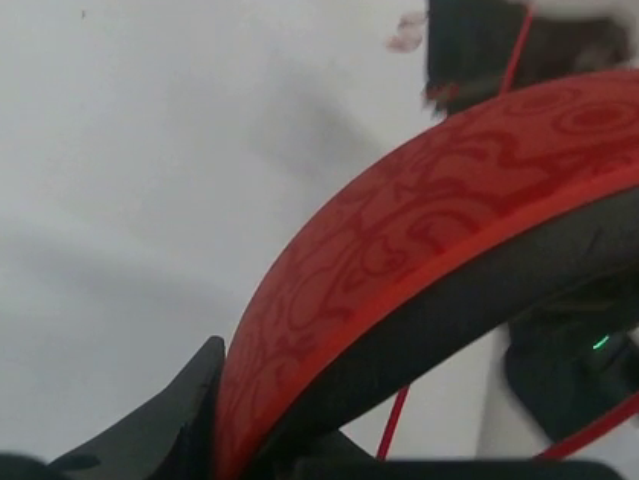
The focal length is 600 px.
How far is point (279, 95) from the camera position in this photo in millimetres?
539

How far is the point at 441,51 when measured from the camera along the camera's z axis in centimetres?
37.7

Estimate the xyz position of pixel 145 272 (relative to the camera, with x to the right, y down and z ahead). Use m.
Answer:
(-0.128, 0.024, 0.430)

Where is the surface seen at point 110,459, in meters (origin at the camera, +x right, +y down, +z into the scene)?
(-0.024, 0.025, 0.065)

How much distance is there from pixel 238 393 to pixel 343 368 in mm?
21

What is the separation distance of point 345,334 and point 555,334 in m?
0.301

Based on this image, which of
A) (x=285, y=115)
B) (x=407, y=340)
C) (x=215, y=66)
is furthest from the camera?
(x=285, y=115)

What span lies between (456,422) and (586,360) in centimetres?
49.2

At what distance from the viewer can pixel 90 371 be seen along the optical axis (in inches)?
15.61

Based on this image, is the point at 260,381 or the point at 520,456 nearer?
the point at 260,381

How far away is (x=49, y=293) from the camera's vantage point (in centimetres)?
37.5

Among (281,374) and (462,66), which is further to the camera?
(462,66)

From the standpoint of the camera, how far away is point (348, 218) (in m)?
0.085

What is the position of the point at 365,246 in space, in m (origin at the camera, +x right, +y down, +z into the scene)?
(0.006, 0.001, 0.077)

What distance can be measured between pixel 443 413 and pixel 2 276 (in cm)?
58.2

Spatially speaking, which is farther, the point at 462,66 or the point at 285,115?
the point at 285,115

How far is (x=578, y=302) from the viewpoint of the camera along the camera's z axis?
0.346 m

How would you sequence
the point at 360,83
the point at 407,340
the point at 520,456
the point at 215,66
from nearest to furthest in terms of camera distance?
the point at 407,340 < the point at 215,66 < the point at 360,83 < the point at 520,456

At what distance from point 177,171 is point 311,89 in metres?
0.178

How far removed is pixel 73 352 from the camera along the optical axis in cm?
38.7

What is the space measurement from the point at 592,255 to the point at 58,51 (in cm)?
39.0

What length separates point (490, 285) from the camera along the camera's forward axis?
0.070 m

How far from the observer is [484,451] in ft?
2.818
